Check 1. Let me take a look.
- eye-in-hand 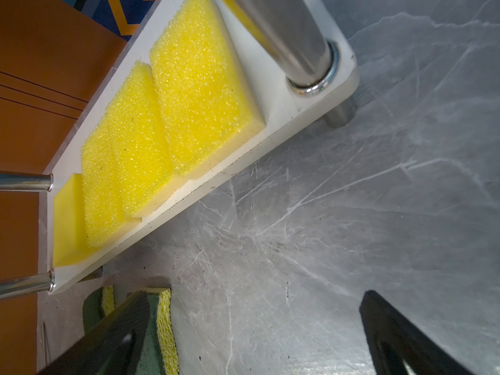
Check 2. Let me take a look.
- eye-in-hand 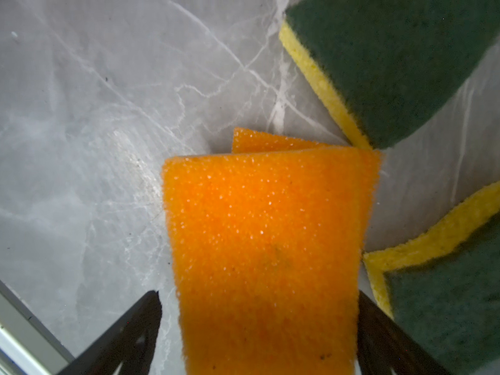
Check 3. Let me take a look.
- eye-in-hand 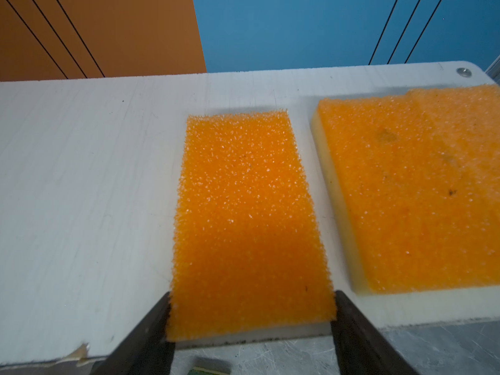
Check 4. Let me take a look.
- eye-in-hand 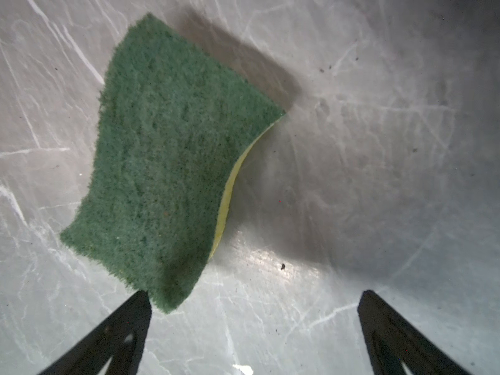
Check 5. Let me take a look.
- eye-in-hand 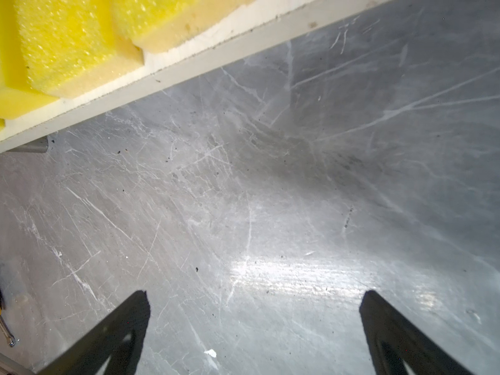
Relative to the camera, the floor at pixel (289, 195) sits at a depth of 0.152 metres.
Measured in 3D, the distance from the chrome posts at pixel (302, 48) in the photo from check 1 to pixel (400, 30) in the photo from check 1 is 0.115 metres.
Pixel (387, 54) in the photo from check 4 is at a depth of 0.091 metres.
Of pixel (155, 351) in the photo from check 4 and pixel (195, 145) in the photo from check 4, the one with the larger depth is pixel (155, 351) in the photo from check 4.
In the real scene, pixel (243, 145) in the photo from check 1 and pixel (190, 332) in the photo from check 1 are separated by 0.222 metres, point to point.
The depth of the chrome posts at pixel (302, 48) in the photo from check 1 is 0.089 metres.
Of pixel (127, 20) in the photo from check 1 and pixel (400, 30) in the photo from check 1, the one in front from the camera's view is pixel (400, 30) in the photo from check 1.
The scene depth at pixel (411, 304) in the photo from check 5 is 0.127 metres.
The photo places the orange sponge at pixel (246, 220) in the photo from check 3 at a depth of 0.099 metres.
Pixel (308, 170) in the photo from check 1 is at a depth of 0.180 metres.
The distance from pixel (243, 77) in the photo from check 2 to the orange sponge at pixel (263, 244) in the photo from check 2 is 0.076 metres.
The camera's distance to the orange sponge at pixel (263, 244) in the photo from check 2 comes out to 0.071 metres.
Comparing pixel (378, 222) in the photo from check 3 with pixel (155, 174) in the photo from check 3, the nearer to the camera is pixel (378, 222) in the photo from check 3.
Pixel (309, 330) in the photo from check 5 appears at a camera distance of 0.157 metres.
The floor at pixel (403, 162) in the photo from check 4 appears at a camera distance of 0.098 metres.
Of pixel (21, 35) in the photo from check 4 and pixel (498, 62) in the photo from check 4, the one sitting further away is pixel (21, 35) in the photo from check 4.
